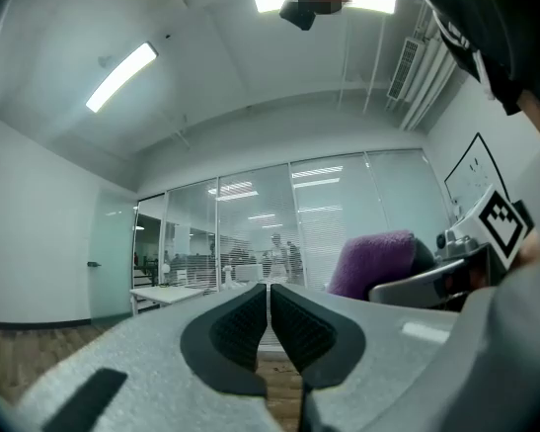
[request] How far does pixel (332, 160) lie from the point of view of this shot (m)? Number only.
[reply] 1.780
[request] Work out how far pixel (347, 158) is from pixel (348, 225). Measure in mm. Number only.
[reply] 870
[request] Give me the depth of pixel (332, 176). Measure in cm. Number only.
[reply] 175.0
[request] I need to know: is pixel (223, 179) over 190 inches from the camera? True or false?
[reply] False.
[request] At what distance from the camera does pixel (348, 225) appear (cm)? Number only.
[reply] 162.1
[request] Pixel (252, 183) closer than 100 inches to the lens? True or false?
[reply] True.
